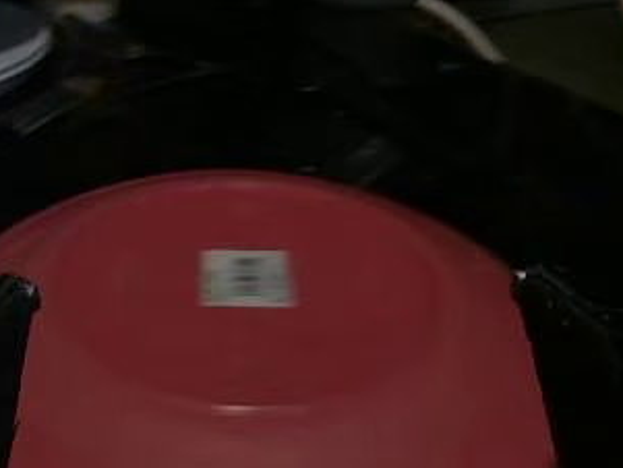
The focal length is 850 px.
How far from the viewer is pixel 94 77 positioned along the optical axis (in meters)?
0.52

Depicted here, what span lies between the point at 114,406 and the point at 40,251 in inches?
3.47

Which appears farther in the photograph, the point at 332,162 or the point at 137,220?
the point at 332,162

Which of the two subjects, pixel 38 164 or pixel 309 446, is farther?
pixel 38 164

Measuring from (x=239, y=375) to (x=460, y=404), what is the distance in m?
0.07

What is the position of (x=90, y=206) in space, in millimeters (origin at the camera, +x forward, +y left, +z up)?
(338, 91, 11)

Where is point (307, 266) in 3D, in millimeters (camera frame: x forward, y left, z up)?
(314, 2, -11)

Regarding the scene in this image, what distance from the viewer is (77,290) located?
0.29 m

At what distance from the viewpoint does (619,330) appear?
0.302ft

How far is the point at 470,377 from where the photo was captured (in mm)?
272

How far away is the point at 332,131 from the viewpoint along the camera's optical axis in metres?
0.47

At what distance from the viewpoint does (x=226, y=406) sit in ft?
0.80

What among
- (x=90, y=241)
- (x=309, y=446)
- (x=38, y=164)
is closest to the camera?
(x=309, y=446)

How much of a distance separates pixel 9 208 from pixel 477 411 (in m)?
0.22

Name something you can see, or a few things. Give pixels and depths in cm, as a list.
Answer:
- plate (263, 373): 25.9 cm

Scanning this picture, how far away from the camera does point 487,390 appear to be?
27.0cm

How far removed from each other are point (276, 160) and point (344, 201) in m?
0.09

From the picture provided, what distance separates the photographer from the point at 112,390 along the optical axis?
248 mm
